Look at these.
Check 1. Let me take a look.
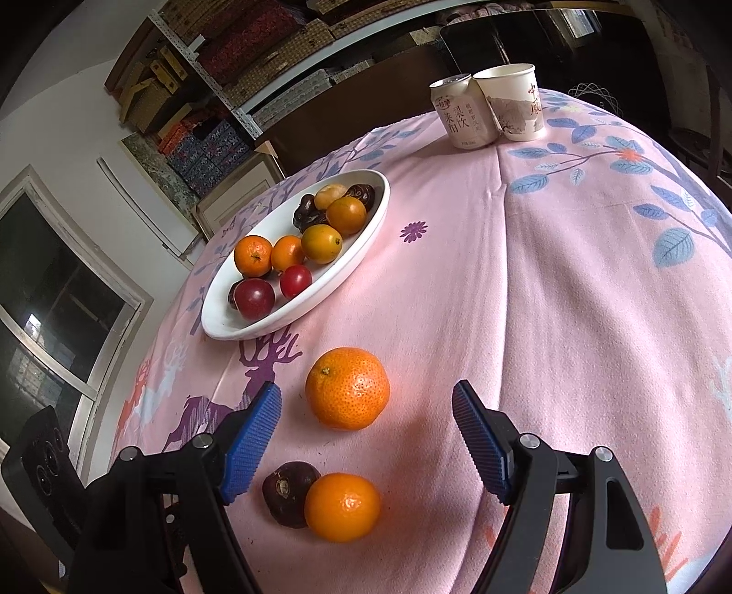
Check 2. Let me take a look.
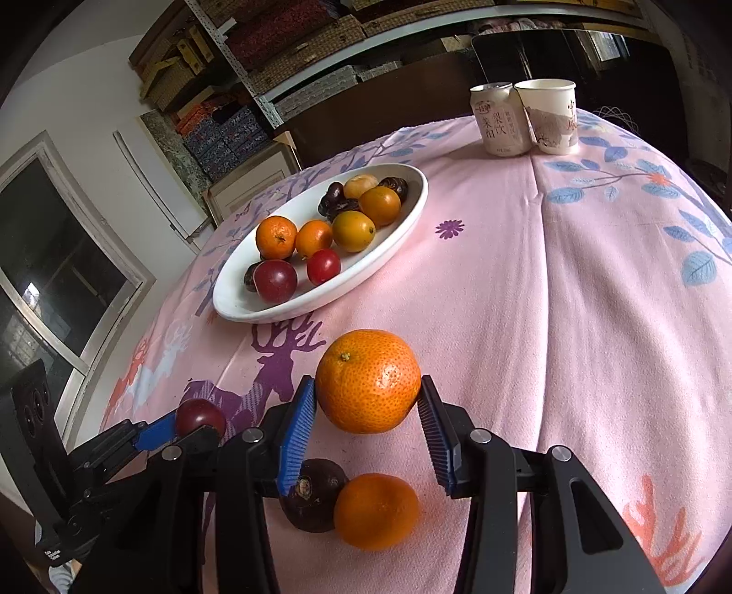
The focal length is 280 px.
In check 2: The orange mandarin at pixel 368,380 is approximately 4.3 cm in width.
